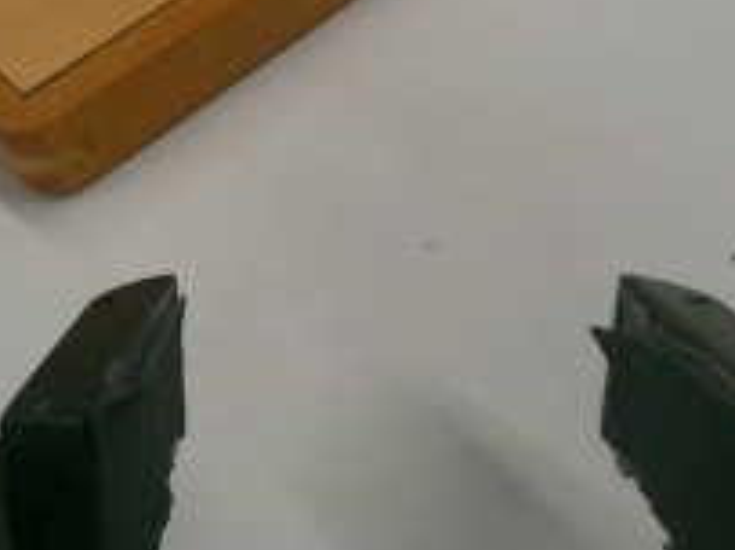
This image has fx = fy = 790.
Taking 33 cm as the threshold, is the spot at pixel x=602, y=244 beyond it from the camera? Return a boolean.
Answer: false
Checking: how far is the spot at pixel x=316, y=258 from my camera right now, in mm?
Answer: About 154 mm from the camera.
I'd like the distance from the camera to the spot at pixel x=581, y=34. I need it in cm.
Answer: Somewhere near 18.6 cm.
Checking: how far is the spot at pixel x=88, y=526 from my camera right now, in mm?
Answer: Somewhere near 67 mm.
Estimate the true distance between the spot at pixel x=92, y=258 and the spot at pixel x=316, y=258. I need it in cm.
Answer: They're about 4.4 cm apart.
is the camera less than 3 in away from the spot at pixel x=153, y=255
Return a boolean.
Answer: false
